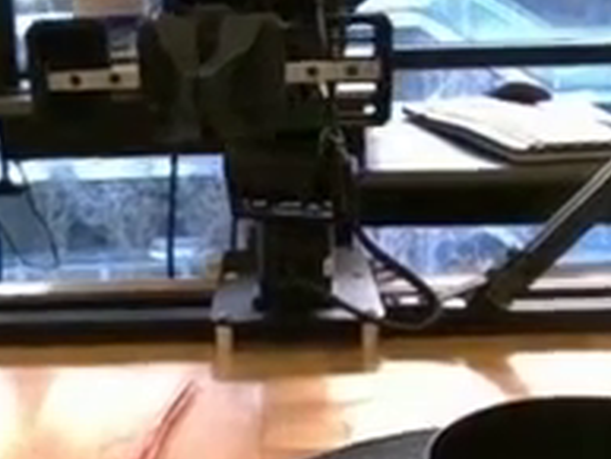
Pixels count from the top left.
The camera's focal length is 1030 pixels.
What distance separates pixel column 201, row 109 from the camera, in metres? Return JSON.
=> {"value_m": 0.548}
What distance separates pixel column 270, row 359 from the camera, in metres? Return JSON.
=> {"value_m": 0.753}
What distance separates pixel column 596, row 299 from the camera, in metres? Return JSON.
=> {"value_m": 0.816}
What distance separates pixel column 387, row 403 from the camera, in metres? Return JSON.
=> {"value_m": 0.664}
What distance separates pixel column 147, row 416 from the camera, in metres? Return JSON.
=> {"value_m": 0.656}
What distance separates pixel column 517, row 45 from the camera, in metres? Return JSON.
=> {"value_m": 3.361}
